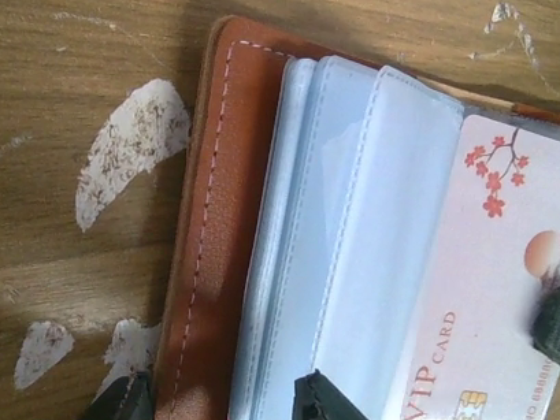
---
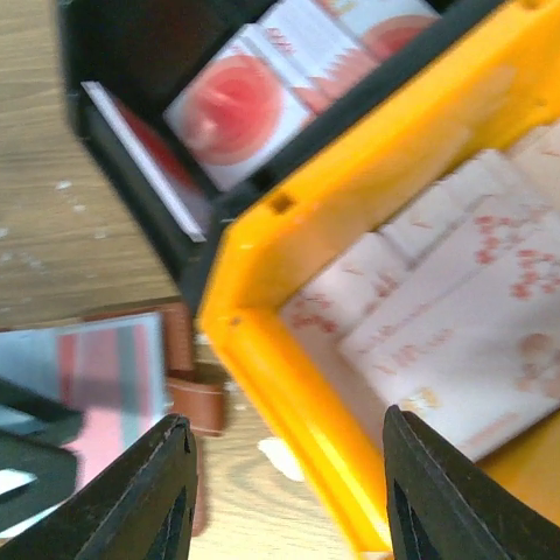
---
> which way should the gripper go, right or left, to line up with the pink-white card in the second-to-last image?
Right.
